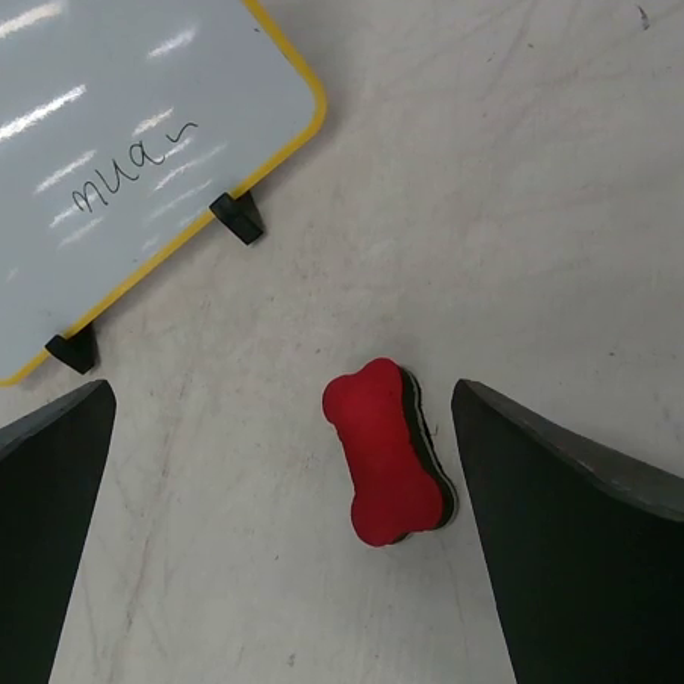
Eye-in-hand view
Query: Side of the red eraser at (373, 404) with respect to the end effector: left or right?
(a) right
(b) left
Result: (a)
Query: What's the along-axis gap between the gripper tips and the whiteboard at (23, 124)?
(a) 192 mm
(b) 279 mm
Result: (a)
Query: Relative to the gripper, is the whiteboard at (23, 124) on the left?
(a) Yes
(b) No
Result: (a)
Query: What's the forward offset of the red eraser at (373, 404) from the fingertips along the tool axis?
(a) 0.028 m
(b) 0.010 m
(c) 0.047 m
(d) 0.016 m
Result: (c)
